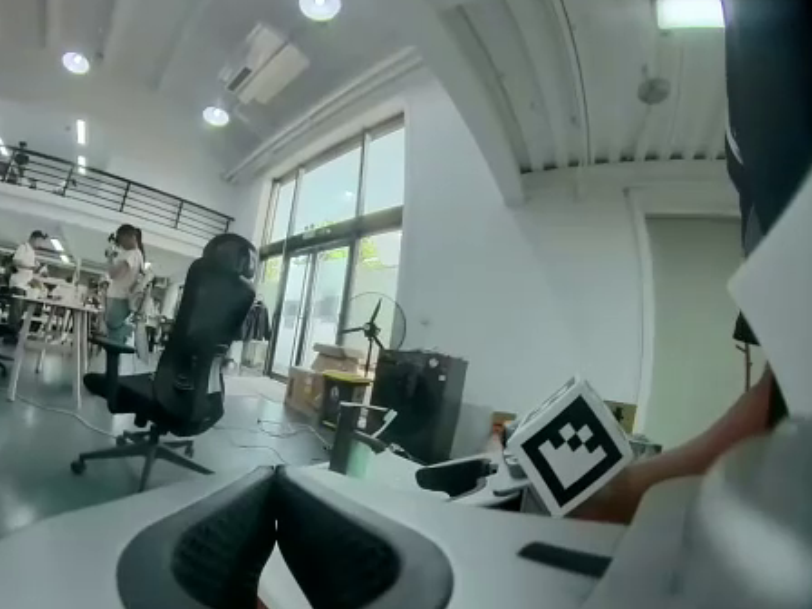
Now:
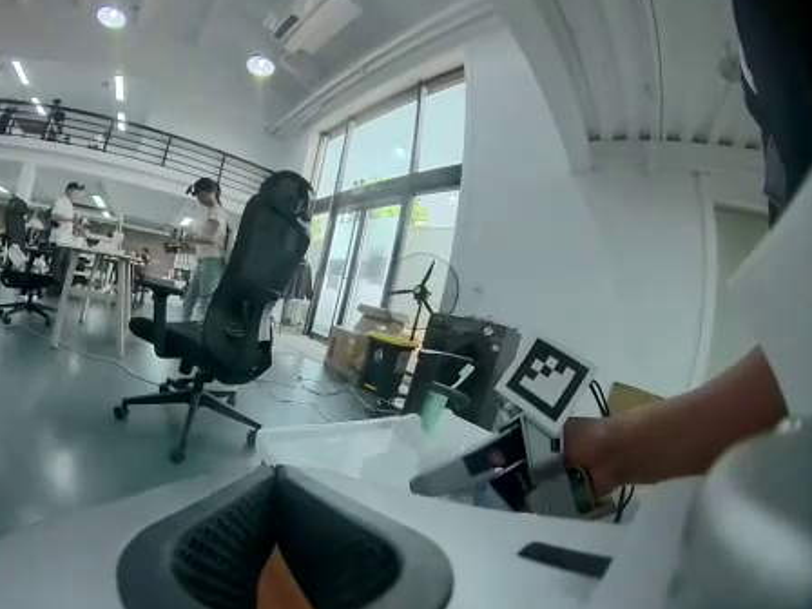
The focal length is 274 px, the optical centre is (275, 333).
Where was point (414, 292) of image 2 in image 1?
[364, 330]
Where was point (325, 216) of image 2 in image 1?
[279, 259]
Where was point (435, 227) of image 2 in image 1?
[385, 265]
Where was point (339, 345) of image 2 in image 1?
[297, 385]
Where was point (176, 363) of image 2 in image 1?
[131, 416]
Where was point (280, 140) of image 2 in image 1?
[234, 186]
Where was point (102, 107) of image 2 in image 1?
[63, 151]
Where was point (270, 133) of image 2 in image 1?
[226, 179]
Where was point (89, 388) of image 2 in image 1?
[47, 441]
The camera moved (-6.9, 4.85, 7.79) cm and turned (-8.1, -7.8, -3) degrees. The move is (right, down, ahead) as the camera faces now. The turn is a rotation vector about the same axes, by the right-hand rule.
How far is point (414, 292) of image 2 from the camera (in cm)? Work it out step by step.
In image 1: (364, 330)
Lens distortion: too large to triangulate
Depth ≈ 268.0 cm
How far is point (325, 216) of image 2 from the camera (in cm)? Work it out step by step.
In image 1: (279, 259)
Lens distortion: small
Without the rotation = (279, 259) rotated by (8.1, 7.8, 3) degrees = (323, 216)
Shift in x = 323 - 325 = -2 px, too small to triangulate
Depth ≈ 525.3 cm
